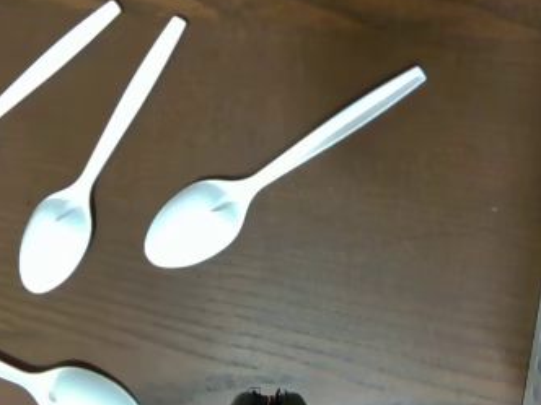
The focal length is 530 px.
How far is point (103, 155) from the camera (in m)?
0.285
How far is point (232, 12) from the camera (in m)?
0.272
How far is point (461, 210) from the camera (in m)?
0.261
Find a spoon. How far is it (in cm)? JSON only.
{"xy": [197, 223], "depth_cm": 27.8}
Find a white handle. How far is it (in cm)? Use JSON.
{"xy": [88, 28], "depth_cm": 28.2}
